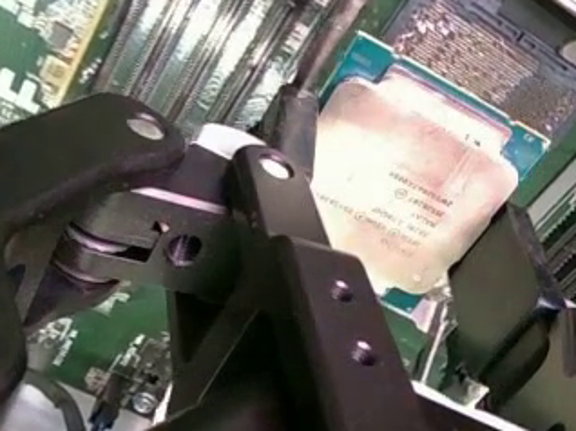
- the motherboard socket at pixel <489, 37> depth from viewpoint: 159 mm
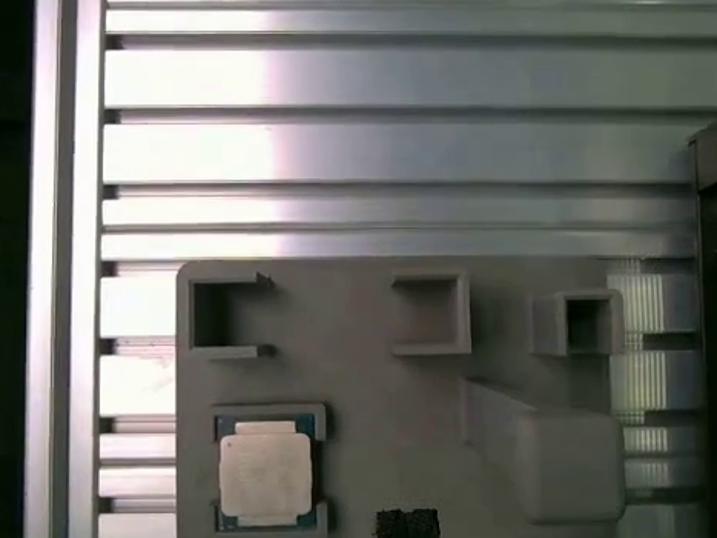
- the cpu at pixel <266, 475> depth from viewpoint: 279 mm
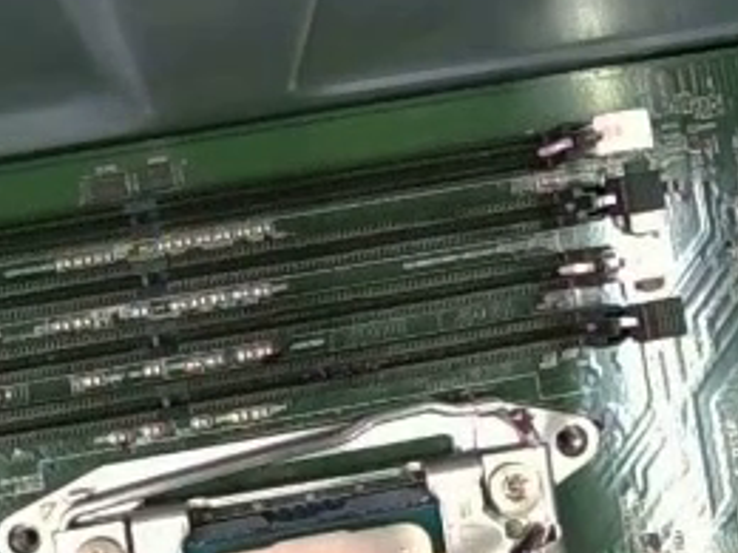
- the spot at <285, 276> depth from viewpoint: 189 mm
